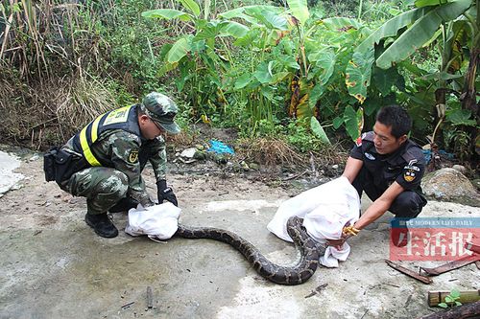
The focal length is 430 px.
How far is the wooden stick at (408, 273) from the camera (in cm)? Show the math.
Edge pixels: (385, 262), (432, 282)
Real span ≈ 40.5 cm
Apparent span = √((432 - 385)² + (282 - 262)²) = 51 px
Depth = focal length × real span / apparent span = 430 × 40.5 / 51 = 341.5 cm
